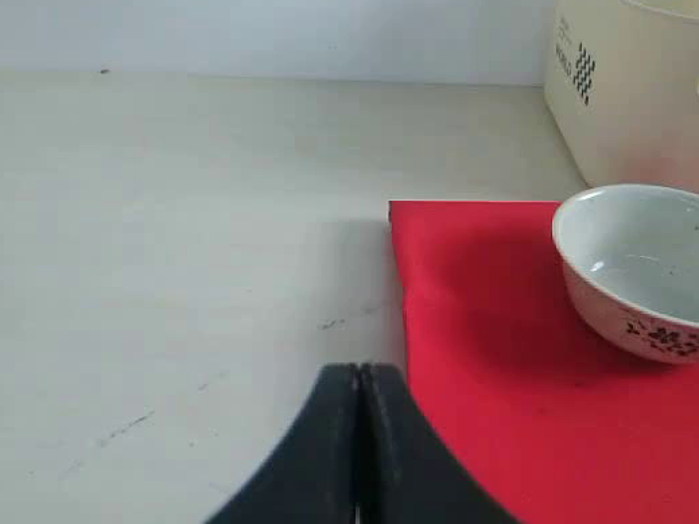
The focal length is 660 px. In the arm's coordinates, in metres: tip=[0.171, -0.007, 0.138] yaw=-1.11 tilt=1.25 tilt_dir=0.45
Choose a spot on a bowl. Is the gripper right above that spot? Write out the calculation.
Bowl: at (675, 275)
Going straight down, the gripper lands: below the picture
Offset right in the picture: about 0.190 m
Offset up in the picture: about 0.217 m
Picture right, in the arm's axes = (cos(yaw), sin(yaw)) = (cos(-1.11), sin(-1.11)) = (0.445, -0.896)
Picture up, in the arm's axes = (-sin(yaw), cos(yaw)) = (0.896, 0.445)
Move = offset right * picture right + offset up * picture up = 0.190 * (0.445, -0.896) + 0.217 * (0.896, 0.445) = (0.279, -0.074) m
Goal = tip + move = (0.171, -0.007) + (0.279, -0.074) = (0.450, -0.081) m
Length of the move = sqrt(0.279^2 + (-0.074)^2) = 0.289 m
Lined up (within 0.02 m)? 0.289 >= 0.02, so no
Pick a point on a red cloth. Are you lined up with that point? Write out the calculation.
Red cloth: at (648, 468)
Going straight down, the gripper lands: below the picture
Offset right in the picture: about 0.136 m
Offset up in the picture: about 0.097 m
Picture right, in the arm's axes = (cos(yaw), sin(yaw)) = (cos(-1.11), sin(-1.11)) = (0.445, -0.896)
Picture up, in the arm's axes = (-sin(yaw), cos(yaw)) = (0.896, 0.445)
Move = offset right * picture right + offset up * picture up = 0.136 * (0.445, -0.896) + 0.097 * (0.896, 0.445) = (0.147, -0.079) m
Goal = tip + move = (0.171, -0.007) + (0.147, -0.079) = (0.318, -0.086) m
Length of the move = sqrt(0.147^2 + (-0.079)^2) = 0.167 m
Lined up (within 0.02 m)? 0.167 >= 0.02, so no
